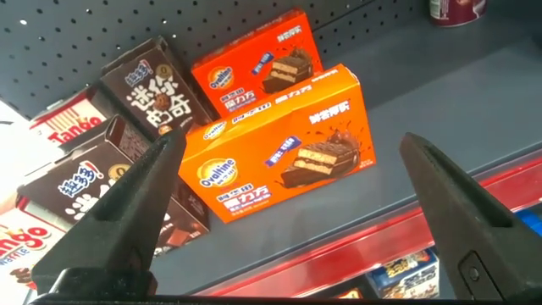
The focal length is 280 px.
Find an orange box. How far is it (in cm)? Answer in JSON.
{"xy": [281, 148], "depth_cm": 24.9}
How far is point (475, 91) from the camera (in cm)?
29.7
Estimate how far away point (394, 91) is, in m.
0.346
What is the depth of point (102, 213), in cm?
8.0
